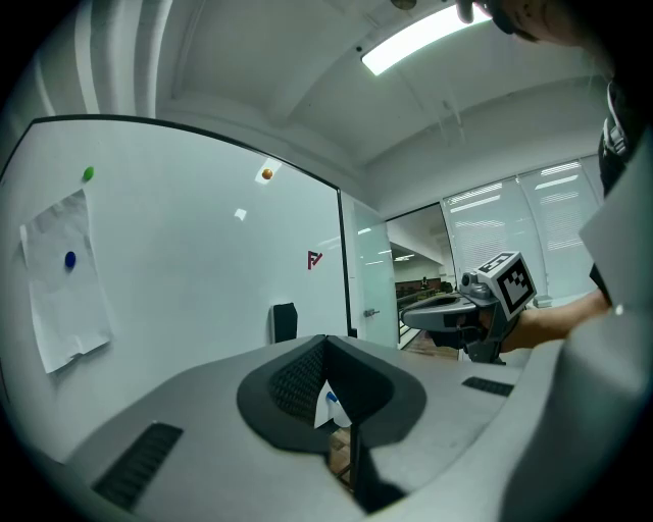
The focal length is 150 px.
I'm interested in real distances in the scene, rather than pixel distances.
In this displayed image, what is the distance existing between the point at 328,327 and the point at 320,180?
1.757 ft

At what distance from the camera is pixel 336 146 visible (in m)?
2.25

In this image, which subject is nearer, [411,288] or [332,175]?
[332,175]

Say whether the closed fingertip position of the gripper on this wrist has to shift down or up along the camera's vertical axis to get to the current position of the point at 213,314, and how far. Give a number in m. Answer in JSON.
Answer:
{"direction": "down", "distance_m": 0.056}

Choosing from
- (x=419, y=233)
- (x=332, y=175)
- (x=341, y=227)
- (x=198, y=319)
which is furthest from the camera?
(x=419, y=233)

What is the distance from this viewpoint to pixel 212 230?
29.0 cm

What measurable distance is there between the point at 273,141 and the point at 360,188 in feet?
5.45

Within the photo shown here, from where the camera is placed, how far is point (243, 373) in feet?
0.18

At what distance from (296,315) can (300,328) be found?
0.164ft

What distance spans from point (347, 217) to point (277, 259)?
1.66m

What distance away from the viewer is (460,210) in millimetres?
1702

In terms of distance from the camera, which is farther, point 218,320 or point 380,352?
point 218,320

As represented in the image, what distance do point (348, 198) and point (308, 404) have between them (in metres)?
2.18

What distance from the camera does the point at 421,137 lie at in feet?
6.24

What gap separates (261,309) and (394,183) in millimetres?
2821

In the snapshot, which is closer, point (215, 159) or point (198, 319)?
point (198, 319)

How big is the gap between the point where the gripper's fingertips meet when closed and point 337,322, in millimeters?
416

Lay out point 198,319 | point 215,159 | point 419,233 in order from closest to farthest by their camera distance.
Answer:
point 198,319
point 215,159
point 419,233

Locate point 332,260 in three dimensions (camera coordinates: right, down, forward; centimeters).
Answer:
(2.0, -0.3, 52.8)

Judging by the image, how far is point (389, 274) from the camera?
2.33 metres

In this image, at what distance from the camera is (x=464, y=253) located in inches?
65.83

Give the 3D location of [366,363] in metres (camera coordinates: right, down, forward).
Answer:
(0.020, 0.051, 0.068)

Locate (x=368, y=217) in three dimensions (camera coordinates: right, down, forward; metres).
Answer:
(0.648, -0.668, 2.253)

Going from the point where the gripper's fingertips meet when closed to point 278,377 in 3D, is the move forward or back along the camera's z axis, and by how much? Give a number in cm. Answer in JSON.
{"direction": "back", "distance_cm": 5.0}

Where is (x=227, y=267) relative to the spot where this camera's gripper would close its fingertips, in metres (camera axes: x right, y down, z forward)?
(-0.224, -0.040, 0.192)

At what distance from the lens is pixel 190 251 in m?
0.25

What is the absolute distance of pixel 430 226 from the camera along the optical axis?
7.273 ft
